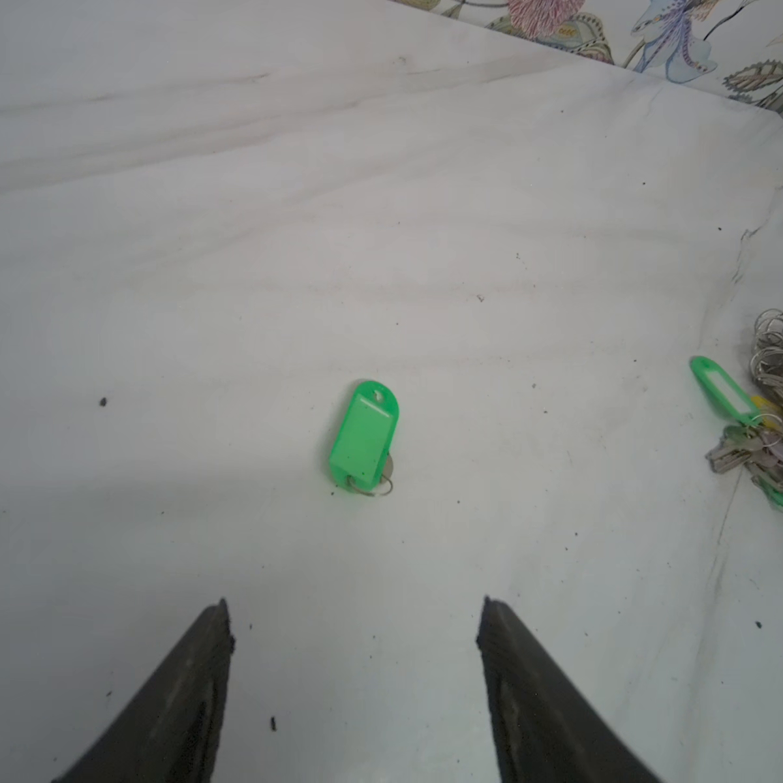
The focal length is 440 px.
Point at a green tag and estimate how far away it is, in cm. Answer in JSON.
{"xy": [362, 444], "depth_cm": 17.3}
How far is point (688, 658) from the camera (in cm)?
18.6
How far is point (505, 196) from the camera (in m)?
0.29
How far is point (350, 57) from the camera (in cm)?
30.6
